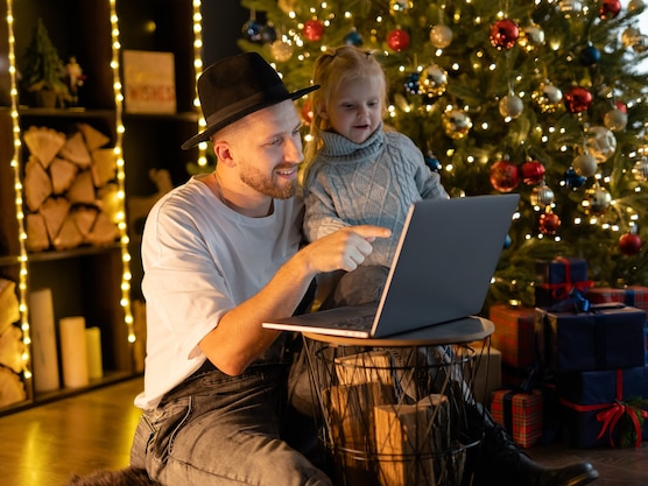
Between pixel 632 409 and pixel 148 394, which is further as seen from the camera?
pixel 632 409

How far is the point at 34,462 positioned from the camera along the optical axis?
124 inches

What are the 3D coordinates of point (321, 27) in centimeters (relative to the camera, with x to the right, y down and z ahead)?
(-1, -84, 383)

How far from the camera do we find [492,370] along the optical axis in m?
3.23

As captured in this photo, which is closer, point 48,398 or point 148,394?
point 148,394

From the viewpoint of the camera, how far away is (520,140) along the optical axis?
358 cm

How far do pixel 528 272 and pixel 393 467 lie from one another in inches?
70.7

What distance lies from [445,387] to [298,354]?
421mm

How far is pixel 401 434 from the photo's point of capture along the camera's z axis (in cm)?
194

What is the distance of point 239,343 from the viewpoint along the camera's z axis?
2.03 m

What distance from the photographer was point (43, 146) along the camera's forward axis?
3.88 meters

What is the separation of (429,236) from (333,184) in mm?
868

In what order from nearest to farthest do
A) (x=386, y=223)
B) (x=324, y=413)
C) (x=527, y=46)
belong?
(x=324, y=413), (x=386, y=223), (x=527, y=46)

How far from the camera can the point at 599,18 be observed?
376cm

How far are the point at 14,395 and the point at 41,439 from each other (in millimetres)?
425

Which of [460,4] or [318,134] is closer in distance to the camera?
[318,134]

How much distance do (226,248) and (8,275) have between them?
1757mm

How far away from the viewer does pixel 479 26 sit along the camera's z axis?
3713mm

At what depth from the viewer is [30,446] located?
3307mm

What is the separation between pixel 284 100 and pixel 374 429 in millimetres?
795

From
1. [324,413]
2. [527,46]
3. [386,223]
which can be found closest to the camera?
[324,413]

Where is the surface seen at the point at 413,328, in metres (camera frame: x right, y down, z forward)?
(0.17, 0.16, 1.89)

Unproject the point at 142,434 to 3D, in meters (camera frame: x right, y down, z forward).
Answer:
(-0.42, 0.45, 2.31)
